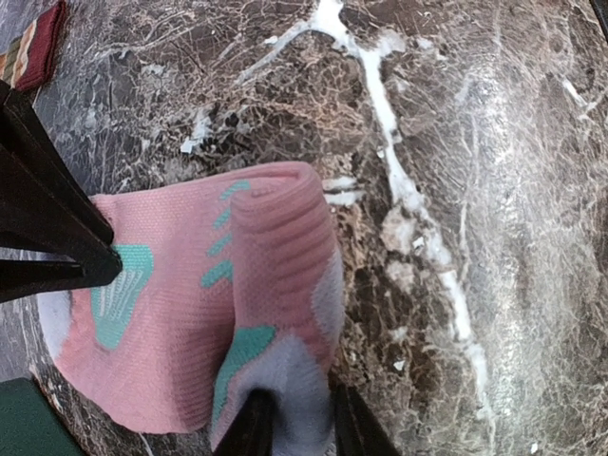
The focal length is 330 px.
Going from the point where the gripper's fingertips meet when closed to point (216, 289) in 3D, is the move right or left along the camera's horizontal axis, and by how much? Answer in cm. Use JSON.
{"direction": "left", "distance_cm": 2.8}

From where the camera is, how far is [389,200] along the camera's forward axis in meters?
0.101

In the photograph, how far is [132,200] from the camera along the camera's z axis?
0.122 m

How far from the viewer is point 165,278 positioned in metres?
0.109

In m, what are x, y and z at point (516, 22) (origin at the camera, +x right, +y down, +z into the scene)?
(0.080, -0.075, 0.083)

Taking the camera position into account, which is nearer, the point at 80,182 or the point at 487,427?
the point at 487,427

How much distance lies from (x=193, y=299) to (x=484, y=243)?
0.316 ft

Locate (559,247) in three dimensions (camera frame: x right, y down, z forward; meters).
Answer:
(0.086, 0.006, 0.083)

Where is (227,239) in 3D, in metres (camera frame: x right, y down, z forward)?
(-0.022, 0.003, 0.101)

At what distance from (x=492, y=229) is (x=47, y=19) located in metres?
0.309

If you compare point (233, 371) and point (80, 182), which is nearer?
point (233, 371)

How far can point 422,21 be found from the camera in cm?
9.4

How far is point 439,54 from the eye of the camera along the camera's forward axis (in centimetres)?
9.3

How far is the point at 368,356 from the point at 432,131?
0.078 meters

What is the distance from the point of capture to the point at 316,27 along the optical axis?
4.21 inches

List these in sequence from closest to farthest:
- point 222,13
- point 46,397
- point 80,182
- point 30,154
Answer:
point 30,154, point 222,13, point 80,182, point 46,397

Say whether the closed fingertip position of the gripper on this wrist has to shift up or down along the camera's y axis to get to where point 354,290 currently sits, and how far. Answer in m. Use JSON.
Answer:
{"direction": "up", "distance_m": 0.034}

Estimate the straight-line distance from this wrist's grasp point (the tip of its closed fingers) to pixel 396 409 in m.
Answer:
0.036

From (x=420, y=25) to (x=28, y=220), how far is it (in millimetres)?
144

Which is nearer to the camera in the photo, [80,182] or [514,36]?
[514,36]

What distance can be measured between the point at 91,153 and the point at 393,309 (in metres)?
0.162

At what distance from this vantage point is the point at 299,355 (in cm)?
8.6

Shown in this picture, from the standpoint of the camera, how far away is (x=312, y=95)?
0.355 ft

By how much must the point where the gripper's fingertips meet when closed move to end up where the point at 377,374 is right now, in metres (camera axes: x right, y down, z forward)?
(0.026, -0.004, 0.011)

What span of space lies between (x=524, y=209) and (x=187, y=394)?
13.0 cm

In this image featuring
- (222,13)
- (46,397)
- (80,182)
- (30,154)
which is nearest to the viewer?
(30,154)

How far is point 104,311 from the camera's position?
117 millimetres
